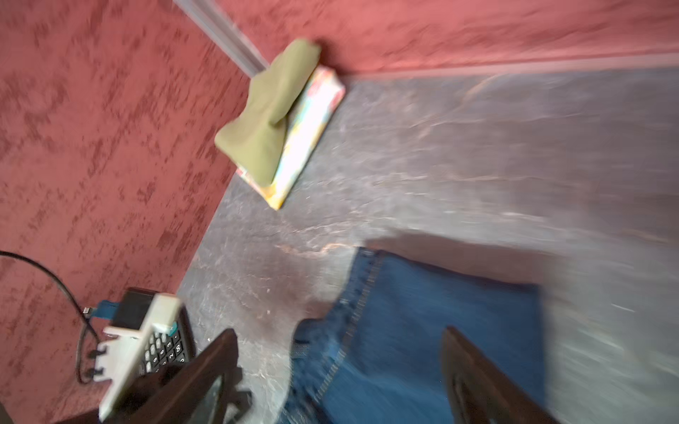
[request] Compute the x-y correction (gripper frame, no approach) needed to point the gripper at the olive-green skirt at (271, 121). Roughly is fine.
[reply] 11 cm to the left and 3 cm up.
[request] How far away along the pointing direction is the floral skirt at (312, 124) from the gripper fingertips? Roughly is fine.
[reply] 36 cm ahead.
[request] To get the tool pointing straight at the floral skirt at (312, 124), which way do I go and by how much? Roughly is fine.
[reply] 4 cm to the left and 3 cm up, roughly.
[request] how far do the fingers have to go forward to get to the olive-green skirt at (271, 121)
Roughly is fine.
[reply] 34 cm forward.
